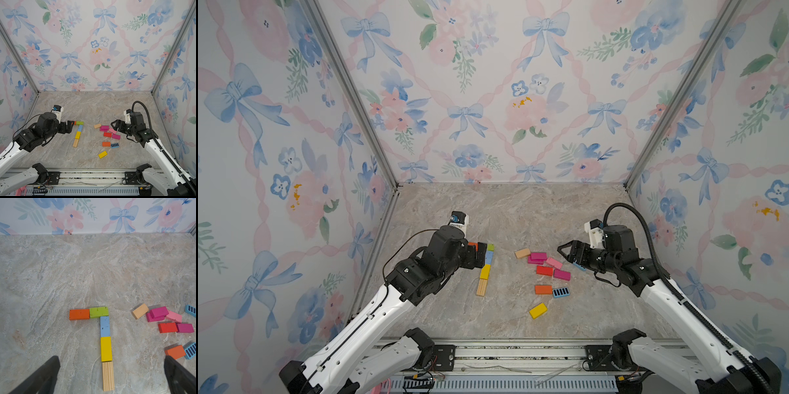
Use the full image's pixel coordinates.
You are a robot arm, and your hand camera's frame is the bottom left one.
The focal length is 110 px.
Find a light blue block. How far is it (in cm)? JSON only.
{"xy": [105, 326], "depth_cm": 34.3}
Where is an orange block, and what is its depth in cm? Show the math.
Pixel: (79, 314)
Opposite edges: (69, 315), (89, 314)
Apparent size = sqrt((89 - 69)^2 + (315 - 314)^2) = 20 px
Physical size ≈ 6.1 cm
Distance = focal length * physical size / apparent size = 110 * 6.1 / 20 = 33.5 cm
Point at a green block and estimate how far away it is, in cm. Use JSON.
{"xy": [98, 311], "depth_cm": 35.9}
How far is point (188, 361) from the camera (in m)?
0.358
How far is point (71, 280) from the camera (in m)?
0.407
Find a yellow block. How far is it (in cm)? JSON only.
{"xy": [106, 348], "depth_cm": 31.6}
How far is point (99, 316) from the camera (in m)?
0.355
